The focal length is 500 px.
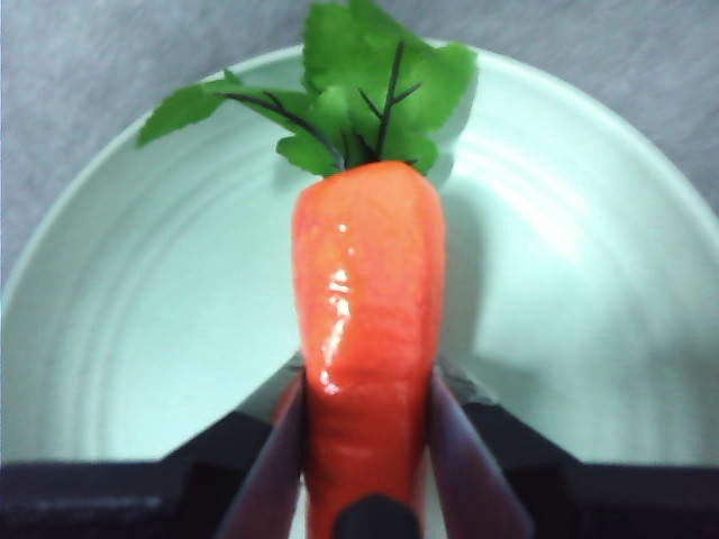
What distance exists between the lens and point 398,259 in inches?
4.43

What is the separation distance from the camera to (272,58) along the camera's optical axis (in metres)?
0.151

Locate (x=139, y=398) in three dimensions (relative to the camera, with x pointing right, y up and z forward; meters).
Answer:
(-0.071, -0.040, 0.157)

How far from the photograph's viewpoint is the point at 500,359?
0.138 m

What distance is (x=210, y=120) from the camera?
16.7cm

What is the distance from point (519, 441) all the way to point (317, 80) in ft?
0.334

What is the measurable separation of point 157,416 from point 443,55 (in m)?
0.133

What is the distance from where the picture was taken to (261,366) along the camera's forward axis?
15.2cm

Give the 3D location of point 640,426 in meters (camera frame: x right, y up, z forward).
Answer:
(0.067, -0.039, 0.126)

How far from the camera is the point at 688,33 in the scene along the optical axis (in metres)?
0.157

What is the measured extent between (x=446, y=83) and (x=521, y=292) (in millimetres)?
61

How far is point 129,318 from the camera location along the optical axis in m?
0.167

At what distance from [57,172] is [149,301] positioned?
0.070m

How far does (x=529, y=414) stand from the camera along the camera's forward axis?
13.3 cm

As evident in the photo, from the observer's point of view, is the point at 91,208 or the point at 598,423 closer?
the point at 598,423

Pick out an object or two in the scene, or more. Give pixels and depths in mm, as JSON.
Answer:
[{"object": "green plate", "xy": [136, 338], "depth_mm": 164}]

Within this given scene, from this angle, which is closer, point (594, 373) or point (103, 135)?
point (594, 373)

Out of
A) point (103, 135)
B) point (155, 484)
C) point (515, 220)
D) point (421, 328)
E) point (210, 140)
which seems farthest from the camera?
point (103, 135)
